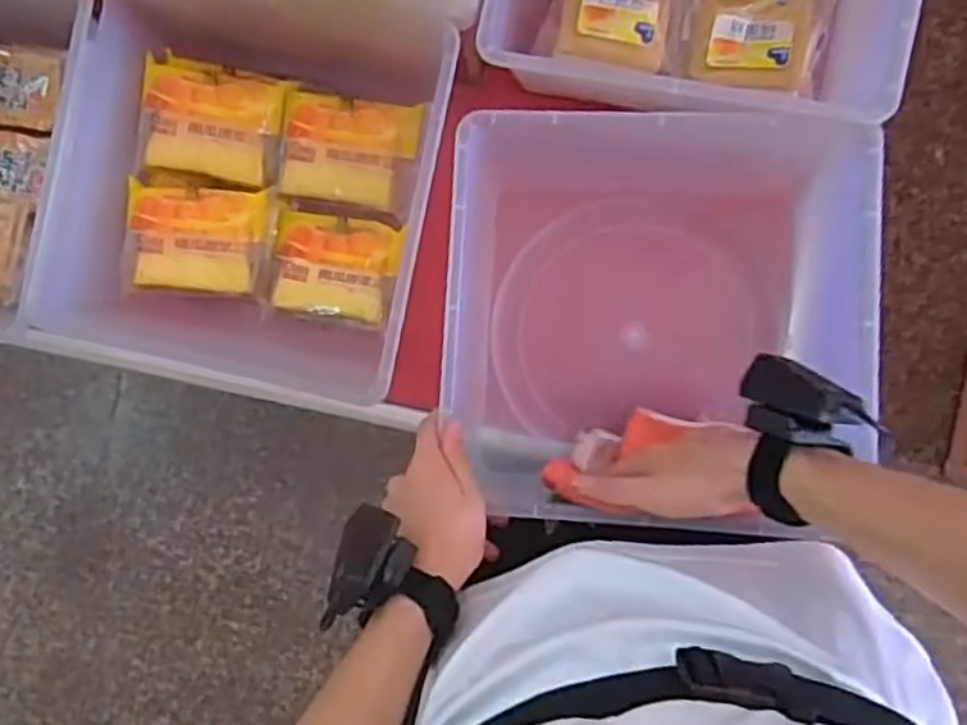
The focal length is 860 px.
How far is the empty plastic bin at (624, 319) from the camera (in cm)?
67.8
